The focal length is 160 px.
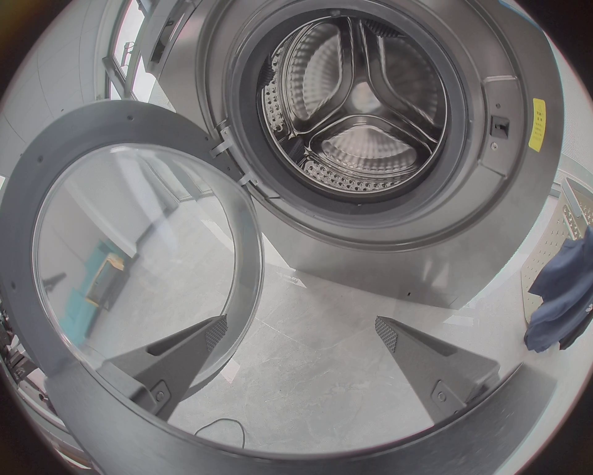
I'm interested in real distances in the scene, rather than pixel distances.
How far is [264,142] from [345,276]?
39.4 centimetres

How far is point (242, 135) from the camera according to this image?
233 millimetres

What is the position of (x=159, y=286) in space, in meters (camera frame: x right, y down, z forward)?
(-1.083, 0.387, 0.996)

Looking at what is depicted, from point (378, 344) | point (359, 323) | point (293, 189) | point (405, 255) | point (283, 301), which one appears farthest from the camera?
point (283, 301)

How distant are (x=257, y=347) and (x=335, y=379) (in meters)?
0.287

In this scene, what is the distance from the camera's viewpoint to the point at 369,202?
281mm

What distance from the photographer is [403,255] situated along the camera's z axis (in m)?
0.262

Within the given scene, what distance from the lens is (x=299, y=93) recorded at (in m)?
0.376

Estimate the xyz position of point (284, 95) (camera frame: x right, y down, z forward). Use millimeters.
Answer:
(-38, -418, 377)

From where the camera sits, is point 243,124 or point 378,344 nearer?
point 243,124

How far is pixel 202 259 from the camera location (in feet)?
3.268

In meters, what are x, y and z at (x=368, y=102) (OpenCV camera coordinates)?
(0.178, -0.337, 0.309)

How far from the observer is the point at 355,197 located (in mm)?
300

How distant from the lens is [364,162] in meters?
0.421

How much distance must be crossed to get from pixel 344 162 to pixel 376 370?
1.950 feet

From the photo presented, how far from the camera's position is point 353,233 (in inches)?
11.85

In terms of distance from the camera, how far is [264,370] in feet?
1.397

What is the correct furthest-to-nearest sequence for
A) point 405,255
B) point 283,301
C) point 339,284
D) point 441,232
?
point 283,301, point 339,284, point 405,255, point 441,232

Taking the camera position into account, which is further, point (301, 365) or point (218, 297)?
point (218, 297)

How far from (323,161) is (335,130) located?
0.351 ft

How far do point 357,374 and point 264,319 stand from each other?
0.370 metres

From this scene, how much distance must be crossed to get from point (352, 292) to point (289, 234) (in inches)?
11.36

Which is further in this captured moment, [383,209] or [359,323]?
[359,323]
